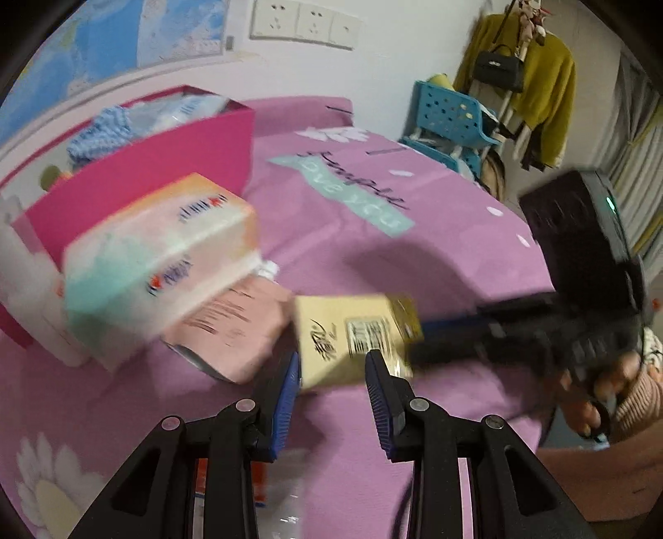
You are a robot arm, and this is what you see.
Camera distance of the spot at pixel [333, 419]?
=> ~12.4 cm
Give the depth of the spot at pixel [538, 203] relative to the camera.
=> ~11.6 cm
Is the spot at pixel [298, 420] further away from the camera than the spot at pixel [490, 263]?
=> nope
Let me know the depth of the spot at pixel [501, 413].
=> ~13.6 cm
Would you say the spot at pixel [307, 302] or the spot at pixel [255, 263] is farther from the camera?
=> the spot at pixel [255, 263]
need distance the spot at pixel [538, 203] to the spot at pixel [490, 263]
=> ~13.1 cm
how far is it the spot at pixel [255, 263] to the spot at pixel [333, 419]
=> ~10.9 cm
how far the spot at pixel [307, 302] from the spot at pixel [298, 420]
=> ~6.5 cm
